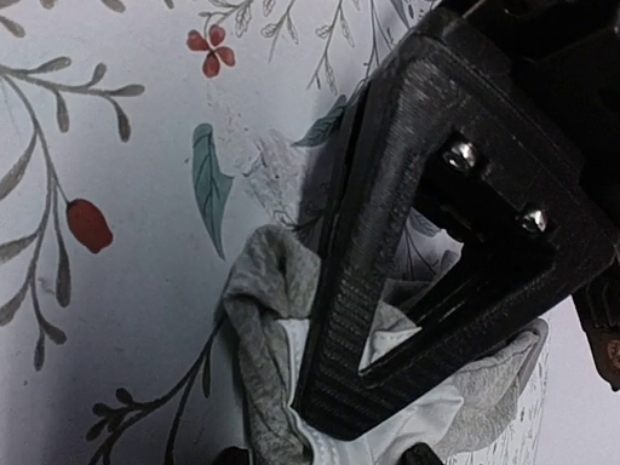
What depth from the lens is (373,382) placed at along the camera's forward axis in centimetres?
8.1

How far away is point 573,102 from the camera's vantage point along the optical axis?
0.063 m

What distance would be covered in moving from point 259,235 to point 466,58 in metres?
0.064

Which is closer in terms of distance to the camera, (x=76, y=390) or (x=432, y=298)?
(x=76, y=390)

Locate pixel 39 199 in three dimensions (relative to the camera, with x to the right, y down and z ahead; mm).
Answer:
(-50, -7, 65)

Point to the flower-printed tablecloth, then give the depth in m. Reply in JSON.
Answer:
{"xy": [76, 122], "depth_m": 0.071}

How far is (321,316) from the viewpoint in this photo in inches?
3.12

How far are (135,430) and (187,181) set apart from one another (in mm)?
56

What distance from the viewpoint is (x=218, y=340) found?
3.68 inches

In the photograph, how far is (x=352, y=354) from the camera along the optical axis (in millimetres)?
79

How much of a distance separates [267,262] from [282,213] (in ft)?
0.064

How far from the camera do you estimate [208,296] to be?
0.093m

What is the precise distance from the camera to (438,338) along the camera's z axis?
81mm

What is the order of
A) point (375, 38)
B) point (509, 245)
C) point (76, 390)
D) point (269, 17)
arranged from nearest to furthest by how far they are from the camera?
point (76, 390), point (509, 245), point (269, 17), point (375, 38)

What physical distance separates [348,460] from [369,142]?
6.7 centimetres

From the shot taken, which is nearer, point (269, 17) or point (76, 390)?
point (76, 390)

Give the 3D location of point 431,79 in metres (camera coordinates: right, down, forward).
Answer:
(0.021, -0.027, 0.067)

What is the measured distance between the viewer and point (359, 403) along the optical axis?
8.1 centimetres
